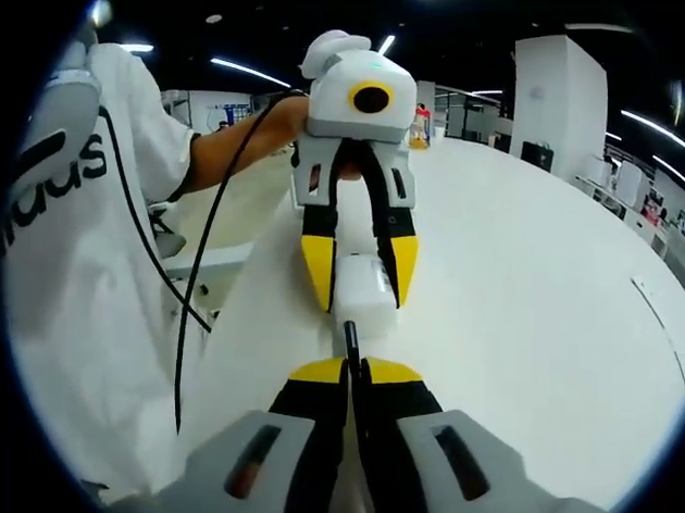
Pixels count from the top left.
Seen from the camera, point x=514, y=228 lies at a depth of 26.6 cm.
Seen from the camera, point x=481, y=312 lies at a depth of 15.4 cm.
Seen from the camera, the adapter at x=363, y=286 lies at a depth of 14.2 cm.
